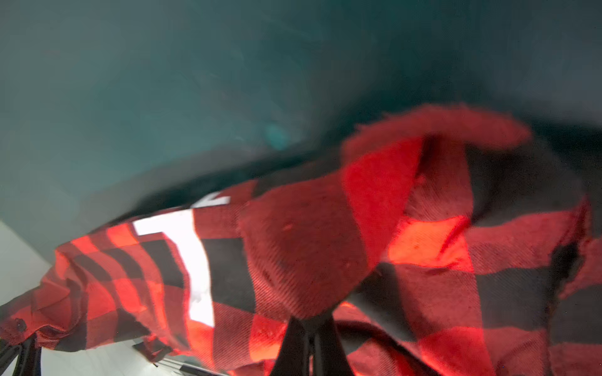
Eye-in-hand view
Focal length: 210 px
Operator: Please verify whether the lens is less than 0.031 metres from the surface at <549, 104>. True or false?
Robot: false
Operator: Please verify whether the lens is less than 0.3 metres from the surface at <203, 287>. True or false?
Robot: true
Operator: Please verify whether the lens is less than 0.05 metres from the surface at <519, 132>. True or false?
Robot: false
